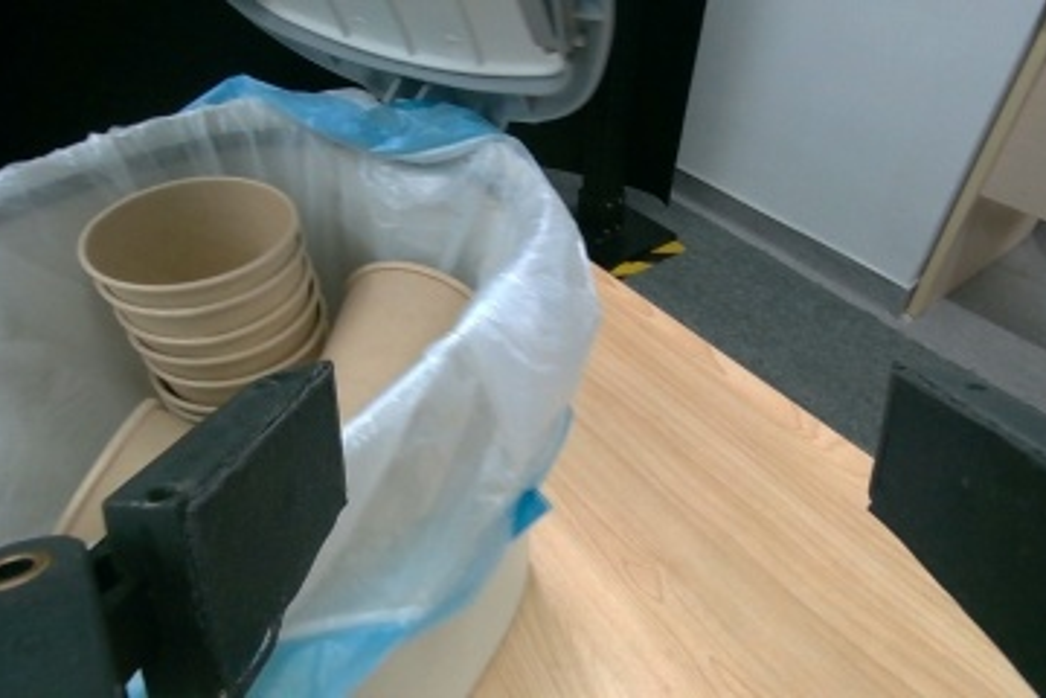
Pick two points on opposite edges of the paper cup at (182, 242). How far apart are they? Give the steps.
Real size ≈ 7.4 cm
Edge pixels: (79, 242), (292, 242)
Apparent size = 292 - 79 = 213 px
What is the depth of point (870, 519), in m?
0.396
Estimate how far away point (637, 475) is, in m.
0.421
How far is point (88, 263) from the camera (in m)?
0.213
